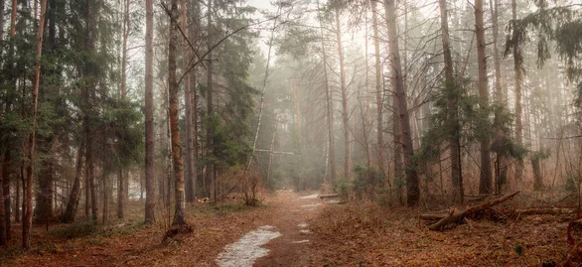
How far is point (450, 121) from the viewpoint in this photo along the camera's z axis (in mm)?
8740

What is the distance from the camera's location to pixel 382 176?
14.8 meters

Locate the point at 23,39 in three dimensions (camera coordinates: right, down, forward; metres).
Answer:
(-8.15, -2.88, 10.08)

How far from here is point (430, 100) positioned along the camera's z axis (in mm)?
9175

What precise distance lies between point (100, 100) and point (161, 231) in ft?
20.8

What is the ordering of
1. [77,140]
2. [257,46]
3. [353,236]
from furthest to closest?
[257,46] > [77,140] > [353,236]

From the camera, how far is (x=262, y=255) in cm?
714

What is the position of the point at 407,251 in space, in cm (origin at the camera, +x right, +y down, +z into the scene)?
(202, 204, 566)

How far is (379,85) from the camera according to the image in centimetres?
1605

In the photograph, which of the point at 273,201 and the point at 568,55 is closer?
the point at 568,55

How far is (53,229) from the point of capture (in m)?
11.5

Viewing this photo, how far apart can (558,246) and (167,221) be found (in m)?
10.5

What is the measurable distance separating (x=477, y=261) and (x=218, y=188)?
15321 mm

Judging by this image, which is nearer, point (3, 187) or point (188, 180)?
point (3, 187)

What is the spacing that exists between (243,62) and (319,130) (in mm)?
16968

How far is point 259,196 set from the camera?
63.3 feet

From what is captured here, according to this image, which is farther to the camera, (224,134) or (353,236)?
(224,134)

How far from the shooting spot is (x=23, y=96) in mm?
8344

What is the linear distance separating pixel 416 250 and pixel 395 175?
774 cm

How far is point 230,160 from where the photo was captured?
1665 centimetres

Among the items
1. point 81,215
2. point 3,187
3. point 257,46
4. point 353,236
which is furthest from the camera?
point 257,46

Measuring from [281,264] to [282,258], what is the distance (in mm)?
444

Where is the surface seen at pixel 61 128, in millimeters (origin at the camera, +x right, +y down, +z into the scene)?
(-8140, -176, 11693)
